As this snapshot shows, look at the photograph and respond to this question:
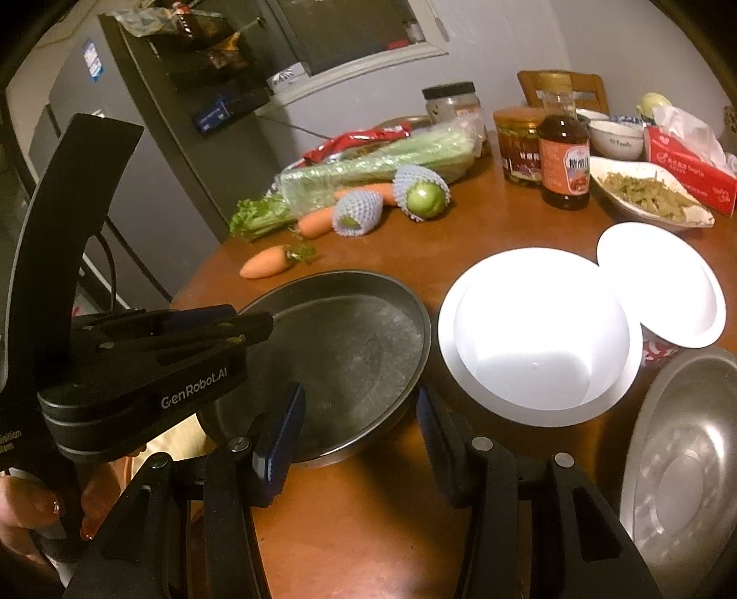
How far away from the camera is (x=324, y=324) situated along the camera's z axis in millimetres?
191

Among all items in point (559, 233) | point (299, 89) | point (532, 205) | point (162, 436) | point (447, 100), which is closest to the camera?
point (162, 436)

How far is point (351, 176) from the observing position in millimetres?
339

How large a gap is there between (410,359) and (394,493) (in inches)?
3.04

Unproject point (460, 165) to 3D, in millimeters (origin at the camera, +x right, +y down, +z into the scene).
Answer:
(127, -196, 321)

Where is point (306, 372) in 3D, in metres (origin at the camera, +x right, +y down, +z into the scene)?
(-0.035, 0.035, 0.166)

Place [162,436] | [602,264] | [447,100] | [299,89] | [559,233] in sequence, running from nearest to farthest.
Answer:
[602,264] → [162,436] → [559,233] → [447,100] → [299,89]

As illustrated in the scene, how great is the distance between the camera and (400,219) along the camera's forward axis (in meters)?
0.331

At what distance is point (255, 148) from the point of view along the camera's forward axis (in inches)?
41.09

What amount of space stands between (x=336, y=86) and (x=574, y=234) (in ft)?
4.020

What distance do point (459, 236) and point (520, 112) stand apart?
21.2 cm

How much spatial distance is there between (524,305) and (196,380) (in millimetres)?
163

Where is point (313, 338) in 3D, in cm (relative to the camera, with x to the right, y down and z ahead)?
(-3.3, 1.5, 18.5)

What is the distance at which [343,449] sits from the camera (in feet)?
0.367

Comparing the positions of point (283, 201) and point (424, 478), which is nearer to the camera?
point (424, 478)

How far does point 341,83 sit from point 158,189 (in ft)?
2.866

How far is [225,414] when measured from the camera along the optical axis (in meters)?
0.144

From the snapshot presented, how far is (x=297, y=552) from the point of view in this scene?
0.123 metres

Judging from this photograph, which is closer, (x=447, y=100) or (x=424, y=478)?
(x=424, y=478)

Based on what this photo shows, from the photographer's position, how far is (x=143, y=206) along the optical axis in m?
0.706

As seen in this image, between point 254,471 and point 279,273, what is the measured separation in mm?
302

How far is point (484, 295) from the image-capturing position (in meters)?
0.148
